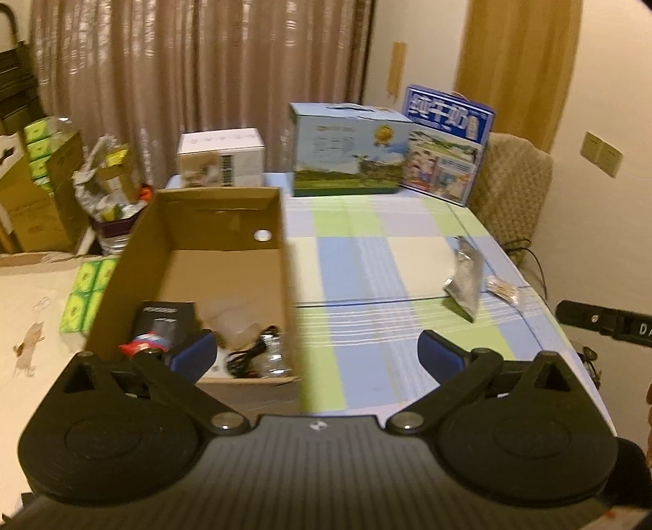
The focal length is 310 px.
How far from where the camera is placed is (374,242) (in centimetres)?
60.8

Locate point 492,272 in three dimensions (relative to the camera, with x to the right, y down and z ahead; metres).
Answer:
(0.349, 0.017, 0.579)

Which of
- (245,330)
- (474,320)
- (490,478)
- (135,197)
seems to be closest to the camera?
(490,478)

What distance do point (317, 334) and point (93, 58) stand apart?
1.711 meters

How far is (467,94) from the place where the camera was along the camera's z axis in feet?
2.301

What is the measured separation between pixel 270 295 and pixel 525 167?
3.021 ft

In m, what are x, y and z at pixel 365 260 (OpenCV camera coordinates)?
(0.073, -0.009, 0.563)

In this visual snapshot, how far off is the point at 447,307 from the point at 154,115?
1585mm

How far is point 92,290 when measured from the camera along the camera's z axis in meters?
0.626

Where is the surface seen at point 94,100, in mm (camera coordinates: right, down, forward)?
(-1210, -858, 1086)

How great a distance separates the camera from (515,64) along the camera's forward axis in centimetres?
63.9

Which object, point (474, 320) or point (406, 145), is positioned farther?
point (406, 145)

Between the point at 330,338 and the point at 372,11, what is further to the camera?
the point at 372,11

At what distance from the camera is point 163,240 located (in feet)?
1.536

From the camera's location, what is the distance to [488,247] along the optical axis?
0.644 metres

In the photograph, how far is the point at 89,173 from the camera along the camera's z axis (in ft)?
2.733

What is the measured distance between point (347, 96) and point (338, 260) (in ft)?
3.906

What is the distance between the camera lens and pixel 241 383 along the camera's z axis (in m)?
0.228

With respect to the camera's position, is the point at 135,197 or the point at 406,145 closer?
the point at 406,145

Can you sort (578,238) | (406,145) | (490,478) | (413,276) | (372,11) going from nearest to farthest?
1. (490,478)
2. (413,276)
3. (406,145)
4. (578,238)
5. (372,11)

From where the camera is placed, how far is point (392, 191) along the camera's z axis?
76.3 cm

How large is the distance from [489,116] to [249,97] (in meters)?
1.172

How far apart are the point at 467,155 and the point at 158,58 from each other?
143.9cm
